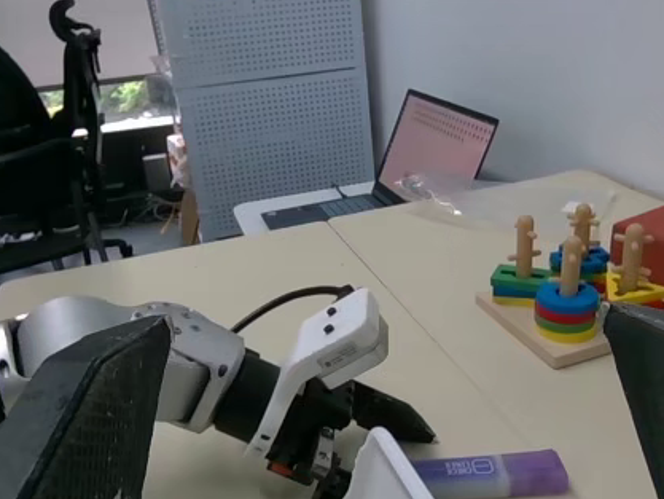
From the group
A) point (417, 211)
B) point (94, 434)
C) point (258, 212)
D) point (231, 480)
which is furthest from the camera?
point (258, 212)

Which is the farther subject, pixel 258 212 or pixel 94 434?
pixel 258 212

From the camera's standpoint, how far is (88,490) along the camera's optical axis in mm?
69

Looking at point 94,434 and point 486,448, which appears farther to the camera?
point 486,448

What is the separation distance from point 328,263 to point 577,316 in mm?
299

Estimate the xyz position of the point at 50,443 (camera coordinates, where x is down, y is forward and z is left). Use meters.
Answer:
(0.020, 0.063, 0.029)

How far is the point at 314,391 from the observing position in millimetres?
339

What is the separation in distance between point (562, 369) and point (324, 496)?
0.762ft

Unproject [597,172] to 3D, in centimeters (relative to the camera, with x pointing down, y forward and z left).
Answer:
(-11.0, 91.6, -38.9)

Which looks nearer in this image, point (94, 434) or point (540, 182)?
point (94, 434)

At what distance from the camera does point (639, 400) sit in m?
0.090

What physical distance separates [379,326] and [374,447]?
66 mm

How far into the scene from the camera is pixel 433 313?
585 millimetres

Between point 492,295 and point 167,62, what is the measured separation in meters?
1.085

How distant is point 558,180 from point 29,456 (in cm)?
90.7

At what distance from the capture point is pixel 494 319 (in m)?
0.562

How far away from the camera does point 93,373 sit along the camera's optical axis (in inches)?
2.89

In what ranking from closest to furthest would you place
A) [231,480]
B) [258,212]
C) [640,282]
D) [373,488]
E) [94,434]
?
[94,434] < [373,488] < [231,480] < [640,282] < [258,212]

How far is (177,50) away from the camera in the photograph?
4.584 ft

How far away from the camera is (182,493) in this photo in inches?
15.18

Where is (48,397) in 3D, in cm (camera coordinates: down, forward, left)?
(1.7, 6.9, 3.2)

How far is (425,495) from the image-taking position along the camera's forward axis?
0.239 metres

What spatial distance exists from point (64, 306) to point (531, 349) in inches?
14.17
